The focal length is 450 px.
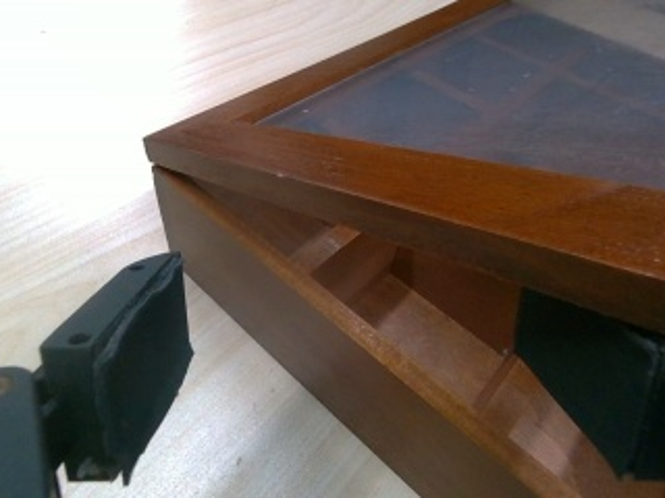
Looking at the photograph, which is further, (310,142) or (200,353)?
(200,353)

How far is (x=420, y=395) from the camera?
112 mm

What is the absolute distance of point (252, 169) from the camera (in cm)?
11.2

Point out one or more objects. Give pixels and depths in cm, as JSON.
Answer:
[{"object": "box", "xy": [304, 343], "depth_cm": 14.4}, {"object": "lid", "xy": [493, 175], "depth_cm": 9.0}]

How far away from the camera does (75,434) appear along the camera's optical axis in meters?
0.065

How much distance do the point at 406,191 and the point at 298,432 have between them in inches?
4.08

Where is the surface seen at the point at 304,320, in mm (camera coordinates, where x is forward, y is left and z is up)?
(135, 9, -21)

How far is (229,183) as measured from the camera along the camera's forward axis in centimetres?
12.6

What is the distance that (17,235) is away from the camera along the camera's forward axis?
0.628 ft

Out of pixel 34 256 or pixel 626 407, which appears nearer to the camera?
pixel 626 407

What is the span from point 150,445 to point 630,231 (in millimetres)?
147

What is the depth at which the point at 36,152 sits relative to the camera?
0.226 m

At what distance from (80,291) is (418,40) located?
0.660 ft

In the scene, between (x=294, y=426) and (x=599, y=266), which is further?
(x=294, y=426)

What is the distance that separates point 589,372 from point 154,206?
19.4 cm

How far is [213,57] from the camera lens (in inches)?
12.19

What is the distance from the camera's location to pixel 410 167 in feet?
0.319

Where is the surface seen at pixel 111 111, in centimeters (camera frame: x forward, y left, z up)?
(25.7, 13.0, 8.1)
